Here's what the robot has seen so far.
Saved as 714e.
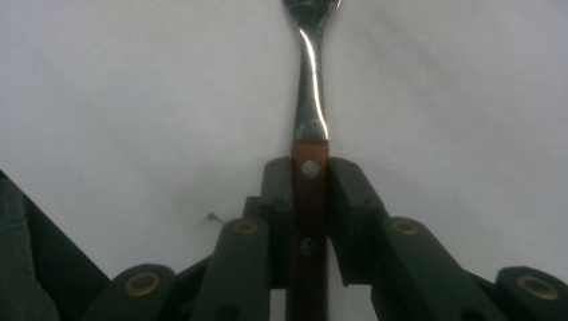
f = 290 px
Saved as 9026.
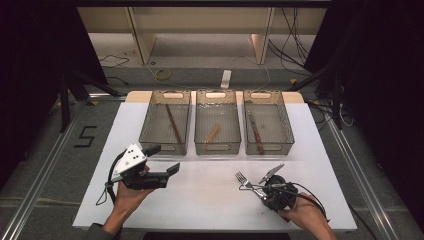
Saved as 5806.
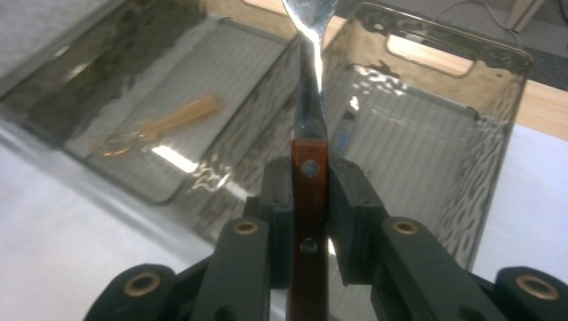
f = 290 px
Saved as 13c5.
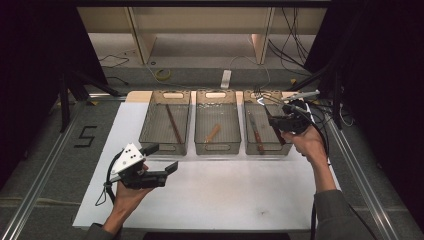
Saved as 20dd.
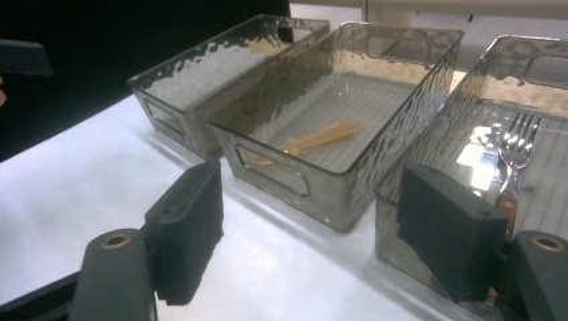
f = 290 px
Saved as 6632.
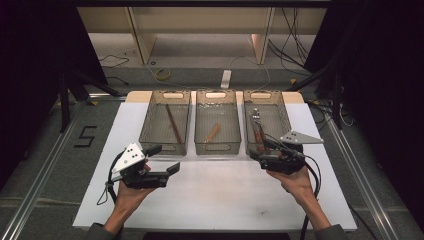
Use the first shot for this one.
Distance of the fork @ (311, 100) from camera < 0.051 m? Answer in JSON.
{"value": false}
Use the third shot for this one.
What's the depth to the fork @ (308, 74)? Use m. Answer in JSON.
{"value_m": 0.089}
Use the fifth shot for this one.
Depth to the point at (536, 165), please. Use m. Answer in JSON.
{"value_m": 0.267}
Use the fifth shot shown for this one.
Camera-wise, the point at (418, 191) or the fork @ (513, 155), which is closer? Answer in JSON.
{"value": "point at (418, 191)"}
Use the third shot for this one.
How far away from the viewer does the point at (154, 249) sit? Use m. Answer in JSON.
{"value_m": 0.249}
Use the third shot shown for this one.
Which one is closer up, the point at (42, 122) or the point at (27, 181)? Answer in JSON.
{"value": "point at (42, 122)"}
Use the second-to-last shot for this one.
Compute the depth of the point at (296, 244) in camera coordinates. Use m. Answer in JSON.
{"value_m": 0.252}
